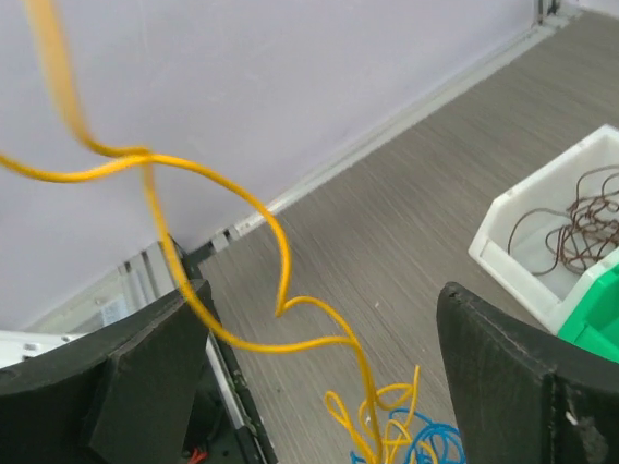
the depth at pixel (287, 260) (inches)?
~23.2 in
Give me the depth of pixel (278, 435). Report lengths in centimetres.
~47.2 cm
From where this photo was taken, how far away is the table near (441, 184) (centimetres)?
~59.2 cm
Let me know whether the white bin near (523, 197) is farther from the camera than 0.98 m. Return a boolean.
false
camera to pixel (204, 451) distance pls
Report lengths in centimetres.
~47.7 cm
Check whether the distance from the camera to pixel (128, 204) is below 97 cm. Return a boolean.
true
